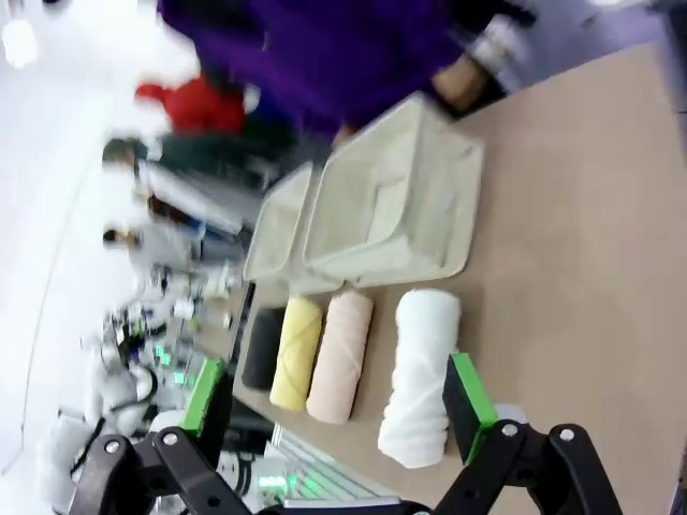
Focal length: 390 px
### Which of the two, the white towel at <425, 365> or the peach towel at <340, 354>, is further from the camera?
The peach towel.

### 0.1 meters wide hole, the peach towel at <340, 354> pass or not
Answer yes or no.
Yes.

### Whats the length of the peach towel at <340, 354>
0.219 meters.

